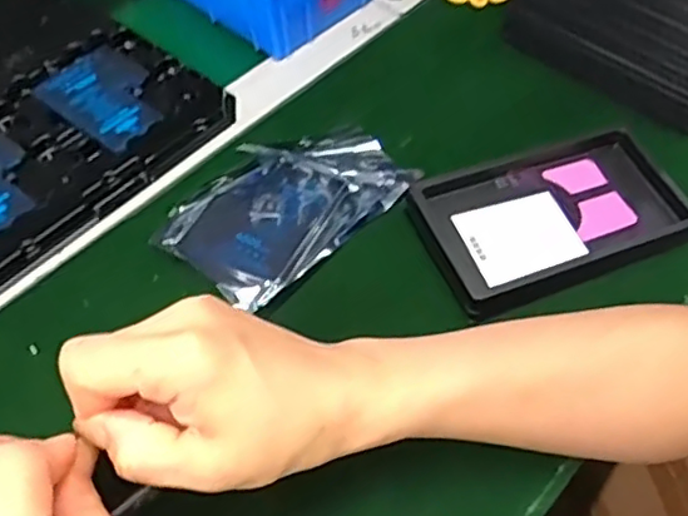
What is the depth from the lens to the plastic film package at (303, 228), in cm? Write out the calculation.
Edge pixels: (199, 273), (373, 137)
Actual size across the line of sight ≈ 13.8 cm
Size in the image = √((373 - 199)² + (273 - 137)²) = 221 px
Focal length ≈ 720 px
Distance = focal length · actual size / size in the image = 720 · 13.8 / 221 = 45.0 cm
